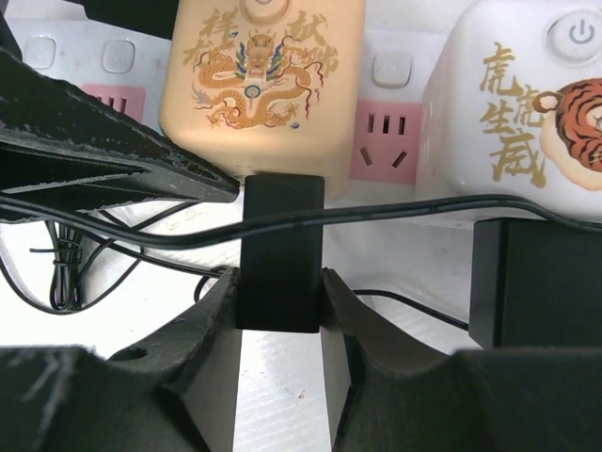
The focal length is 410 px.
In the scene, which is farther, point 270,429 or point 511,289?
point 270,429

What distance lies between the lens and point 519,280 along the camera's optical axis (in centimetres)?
11.4

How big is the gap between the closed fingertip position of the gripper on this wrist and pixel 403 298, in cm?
8.5

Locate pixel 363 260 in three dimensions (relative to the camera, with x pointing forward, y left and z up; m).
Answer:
(0.211, -0.032, -0.018)

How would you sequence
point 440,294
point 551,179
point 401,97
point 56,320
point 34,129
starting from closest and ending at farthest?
point 34,129 < point 551,179 < point 401,97 < point 440,294 < point 56,320

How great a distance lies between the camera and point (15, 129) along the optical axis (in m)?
0.08

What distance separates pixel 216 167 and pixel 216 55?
33 millimetres

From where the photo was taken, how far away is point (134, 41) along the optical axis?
18.7 centimetres

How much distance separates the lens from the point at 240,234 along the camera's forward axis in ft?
0.41

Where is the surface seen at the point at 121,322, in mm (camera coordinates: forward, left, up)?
(233, 105, -56)

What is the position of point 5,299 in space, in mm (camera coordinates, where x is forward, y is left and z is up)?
(243, 184, -46)

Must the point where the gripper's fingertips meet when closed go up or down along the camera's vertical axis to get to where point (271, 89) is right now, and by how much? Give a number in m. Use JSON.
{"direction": "up", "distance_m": 0.057}

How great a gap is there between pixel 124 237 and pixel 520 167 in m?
0.12

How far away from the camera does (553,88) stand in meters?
0.11

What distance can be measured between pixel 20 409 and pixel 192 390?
0.108ft

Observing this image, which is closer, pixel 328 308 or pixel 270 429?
pixel 328 308

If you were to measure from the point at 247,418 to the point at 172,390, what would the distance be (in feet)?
0.64

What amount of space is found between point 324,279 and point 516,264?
0.06m

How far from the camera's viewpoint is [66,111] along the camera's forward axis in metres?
0.09

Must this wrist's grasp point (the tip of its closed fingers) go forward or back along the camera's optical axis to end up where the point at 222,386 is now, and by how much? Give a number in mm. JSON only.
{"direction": "back", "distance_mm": 58}

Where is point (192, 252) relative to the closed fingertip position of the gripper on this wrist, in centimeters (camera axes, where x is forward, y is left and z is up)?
(7.5, 5.4, 0.4)

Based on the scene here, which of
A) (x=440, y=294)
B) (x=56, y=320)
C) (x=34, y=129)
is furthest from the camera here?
(x=56, y=320)

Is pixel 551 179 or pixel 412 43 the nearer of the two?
pixel 551 179

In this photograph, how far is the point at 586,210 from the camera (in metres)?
0.11

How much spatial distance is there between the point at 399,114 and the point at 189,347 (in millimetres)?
147

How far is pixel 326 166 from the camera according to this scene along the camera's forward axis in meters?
0.12

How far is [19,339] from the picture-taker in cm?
24.3
